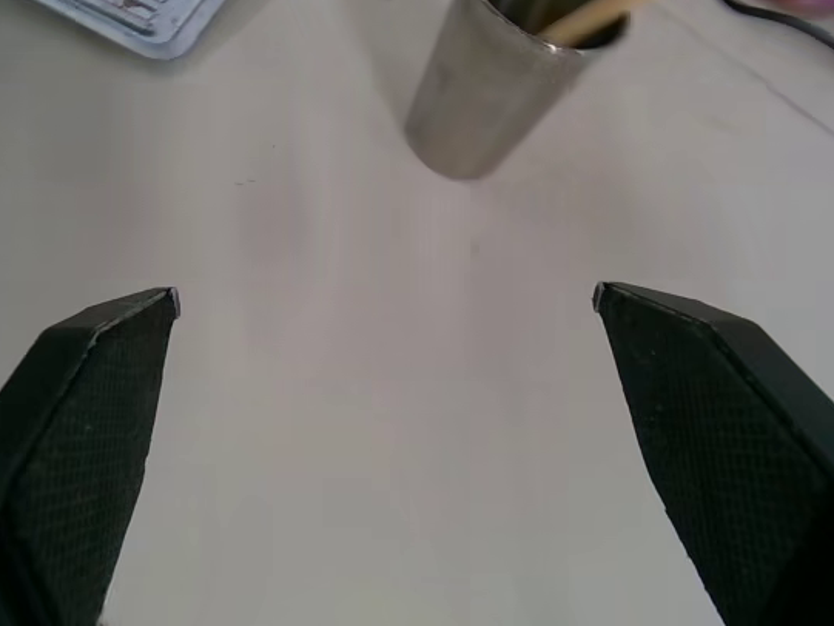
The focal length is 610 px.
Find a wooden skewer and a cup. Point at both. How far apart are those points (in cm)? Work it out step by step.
Wooden skewer: at (603, 10), depth ≈ 21.5 cm
Cup: at (492, 77), depth ≈ 22.3 cm
Offset in the image plane ≈ 4.4 cm
Depth offset = 22.3 − 21.5 = 0.8 cm
Total distance = √(offset in the image plane² + depth offset²) = √(4.4² + 0.8²) = 4.5 cm
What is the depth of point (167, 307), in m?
0.095
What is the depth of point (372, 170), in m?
0.264
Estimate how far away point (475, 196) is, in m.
0.272
